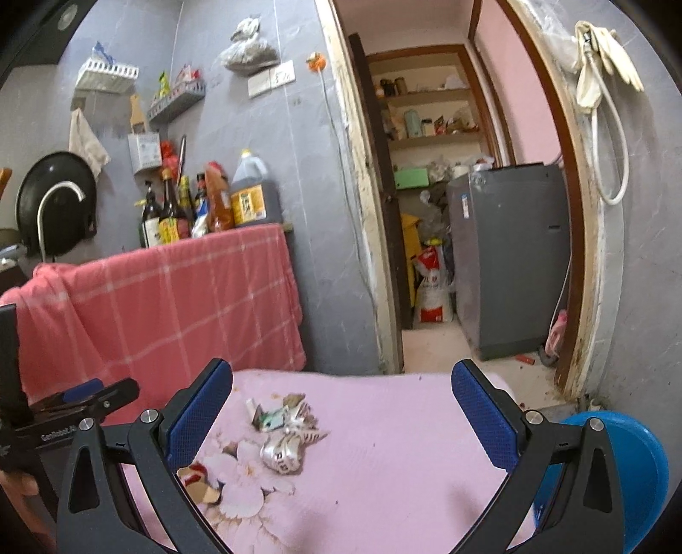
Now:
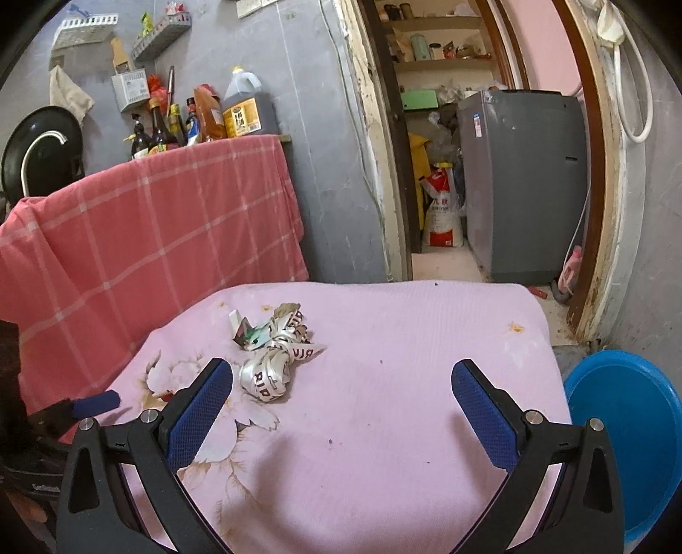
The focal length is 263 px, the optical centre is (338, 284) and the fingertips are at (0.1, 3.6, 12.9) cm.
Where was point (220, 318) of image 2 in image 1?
[235, 401]
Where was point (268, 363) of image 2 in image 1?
[286, 446]
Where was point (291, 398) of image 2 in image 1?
[303, 471]
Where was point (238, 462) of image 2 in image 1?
[266, 517]
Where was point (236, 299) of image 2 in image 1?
[247, 385]
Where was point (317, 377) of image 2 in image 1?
[323, 455]
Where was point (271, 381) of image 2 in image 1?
[289, 459]
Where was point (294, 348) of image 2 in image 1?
[304, 433]
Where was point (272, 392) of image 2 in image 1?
[290, 467]
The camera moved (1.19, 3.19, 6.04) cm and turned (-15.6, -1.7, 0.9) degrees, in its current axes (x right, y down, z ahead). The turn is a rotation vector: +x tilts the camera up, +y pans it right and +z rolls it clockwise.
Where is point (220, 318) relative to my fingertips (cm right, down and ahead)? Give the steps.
Same point in image 1: (235, 401)
Lens distortion: too large to triangulate
Depth ~ 29.5 cm
Right of the camera ~ -14.3 cm
Down from the camera ~ 4.1 cm
From the fingertips = (right, down, depth) - fingertips = (-14.3, 4.1, 29.5) - (0.1, 3.6, 12.9) = (-14.4, 0.5, 16.6) cm
Between the fingers? no
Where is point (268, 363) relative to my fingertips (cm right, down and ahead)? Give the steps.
Same point in image 1: (286, 446)
Lens distortion: too large to triangulate
Depth ~ 18.3 cm
Right of the camera ~ -5.2 cm
Down from the camera ~ 5.8 cm
From the fingertips = (right, down, depth) - fingertips = (-5.2, 5.8, 18.3) - (0.1, 3.6, 12.9) = (-5.3, 2.2, 5.4) cm
Between the fingers? no
